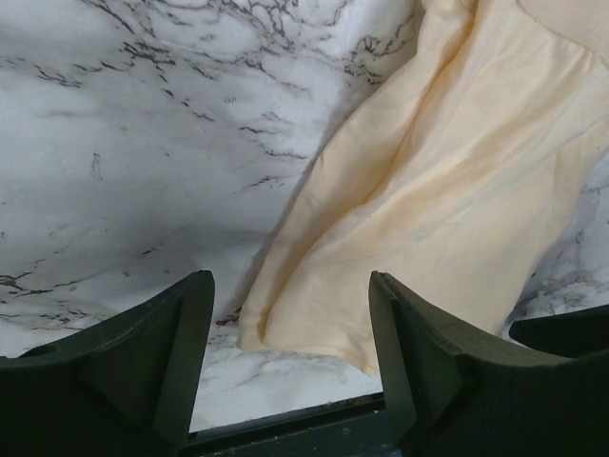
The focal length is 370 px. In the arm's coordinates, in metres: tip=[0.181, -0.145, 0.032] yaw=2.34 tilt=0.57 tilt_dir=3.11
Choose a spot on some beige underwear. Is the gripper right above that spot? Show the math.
Beige underwear: at (444, 188)
Spot straight below the gripper: (271, 253)
Error right in the image ≈ 0.088 m
Error up in the image ≈ 0.021 m
Image right, in the arm's axes = (cos(yaw), sin(yaw)) = (cos(2.34), sin(2.34)) = (-0.696, 0.718)
Image up, in the arm's axes = (-sin(yaw), cos(yaw)) = (-0.718, -0.696)
Move = error right · image right + error up · image up = 0.088 · (-0.696, 0.718) + 0.021 · (-0.718, -0.696) = (-0.076, 0.049) m
Target = tip + move = (0.181, -0.145) + (-0.076, 0.049) = (0.105, -0.096) m
Length of the move = √((-0.076)² + 0.049²) = 0.090 m
Lined up (within 0.02 m)? 0.090 ≥ 0.02, so no
